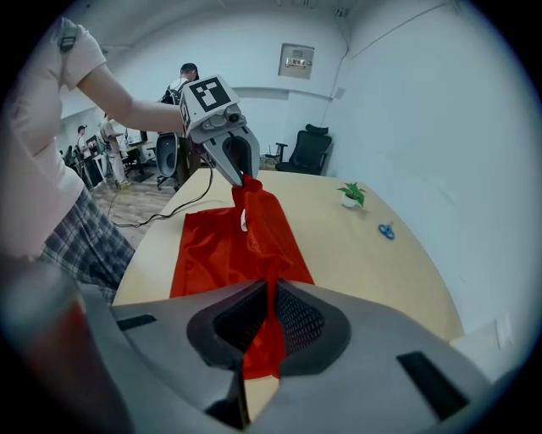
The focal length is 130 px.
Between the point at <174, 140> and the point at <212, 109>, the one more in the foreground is the point at <212, 109>.
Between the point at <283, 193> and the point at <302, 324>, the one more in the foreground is the point at <302, 324>.
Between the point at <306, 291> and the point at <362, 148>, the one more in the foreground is the point at <306, 291>.
